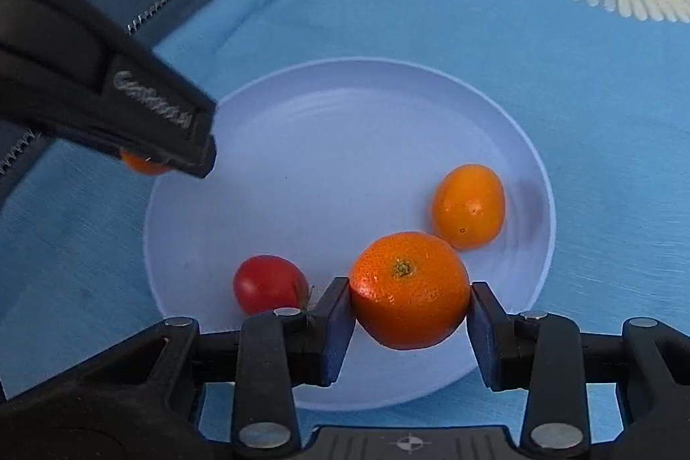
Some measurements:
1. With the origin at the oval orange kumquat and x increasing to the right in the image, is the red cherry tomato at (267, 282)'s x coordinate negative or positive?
Negative.
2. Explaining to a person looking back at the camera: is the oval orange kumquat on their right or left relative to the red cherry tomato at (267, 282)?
Left.
